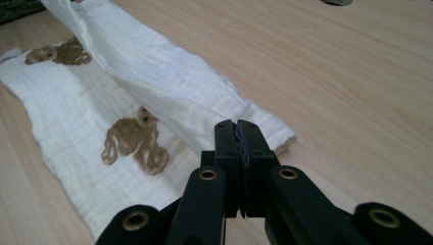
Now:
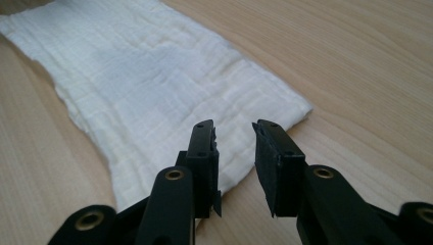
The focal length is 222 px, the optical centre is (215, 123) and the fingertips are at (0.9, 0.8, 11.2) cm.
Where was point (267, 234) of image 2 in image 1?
out of view
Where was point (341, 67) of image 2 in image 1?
[302, 114]
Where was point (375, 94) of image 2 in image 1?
[331, 140]
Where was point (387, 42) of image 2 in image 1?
[342, 90]
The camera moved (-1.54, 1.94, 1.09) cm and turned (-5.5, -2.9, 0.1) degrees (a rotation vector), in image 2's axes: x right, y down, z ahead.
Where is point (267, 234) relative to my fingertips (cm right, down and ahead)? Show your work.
Same point in image 1: out of view, so can't triangulate
Estimated depth ≈ 12.6 cm
Right of the camera = (x - centre x) × depth / focal length = (267 - 215) × 12.6 / 222 = 3.0 cm
Down from the camera = (y - centre y) × depth / focal length = (234 - 123) × 12.6 / 222 = 6.3 cm
From the fingertips = (right, down, depth) - fingertips = (3.0, 6.3, 12.6) - (0.9, 0.8, 11.2) = (2.1, 5.5, 1.4) cm
Between the fingers? no
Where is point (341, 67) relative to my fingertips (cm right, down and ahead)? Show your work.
Same point in image 1: (302, 114)
Lens distortion: small
With the camera's turn undone = (302, 114) rotated by (5.5, 2.9, -0.1) degrees = (316, 92)
Shift in x = 316 - 341 = -25 px
Pixels from centre = 316 - 215 = 101 px
Depth = (focal length × move right - pixels from centre × move ahead) / shift = (222 × (-1.54) - 101 × 1.09) / (-25) = (-341.88 - 110.09) / (-25) = -451.97 / (-25) = 18.1 cm
Right of the camera = (x - centre x) × depth / focal length = (341 - 215) × 18.1 / 222 = 10.3 cm
Down from the camera = (y - centre y) × depth / focal length = (67 - 123) × 18.1 / 222 = -4.6 cm
From the fingertips = (right, down, depth) - fingertips = (10.3, -4.6, 18.1) - (0.9, 0.8, 11.2) = (9.4, -5.4, 6.9) cm
Between the fingers? no
